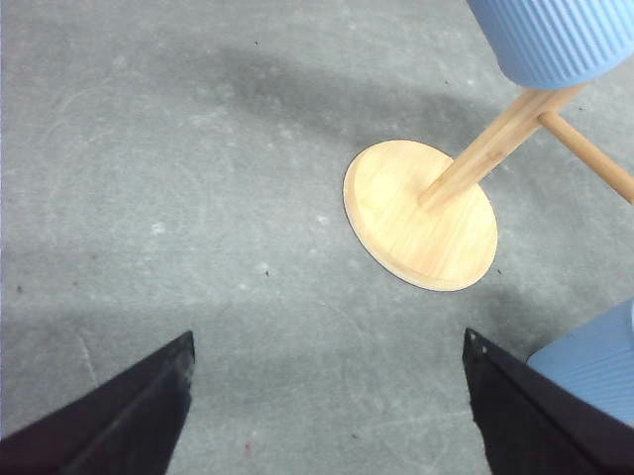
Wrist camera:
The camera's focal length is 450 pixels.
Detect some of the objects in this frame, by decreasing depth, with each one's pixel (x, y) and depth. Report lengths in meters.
1. wooden mug rack: [424, 214]; 0.392 m
2. blue cup: [593, 362]; 0.299 m
3. blue cup: [536, 44]; 0.206 m

